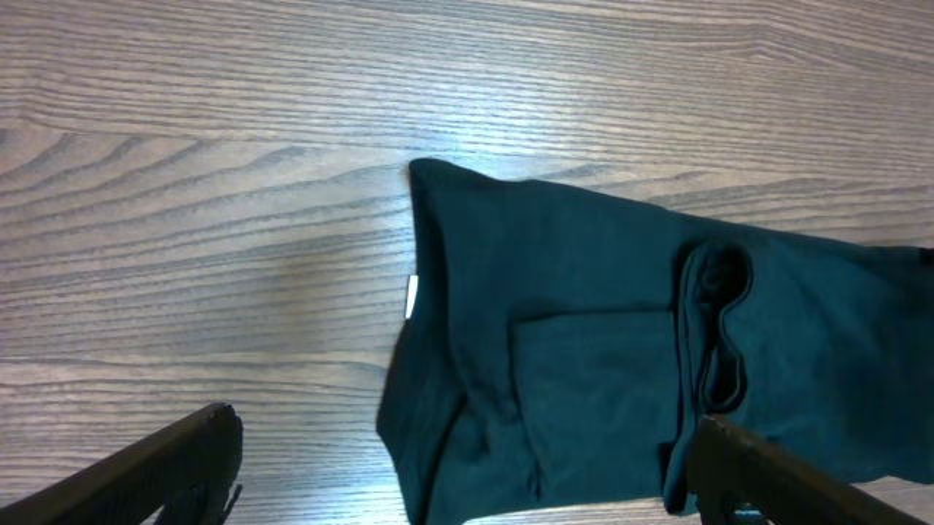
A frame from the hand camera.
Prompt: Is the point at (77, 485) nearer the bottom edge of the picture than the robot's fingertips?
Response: Yes.

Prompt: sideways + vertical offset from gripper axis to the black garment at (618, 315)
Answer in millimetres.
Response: Go 94 millimetres right and 89 millimetres down.

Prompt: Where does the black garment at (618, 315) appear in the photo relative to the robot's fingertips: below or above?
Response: In the photo, the black garment at (618, 315) is above the robot's fingertips.

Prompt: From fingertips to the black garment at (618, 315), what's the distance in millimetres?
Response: Distance is 224 millimetres.

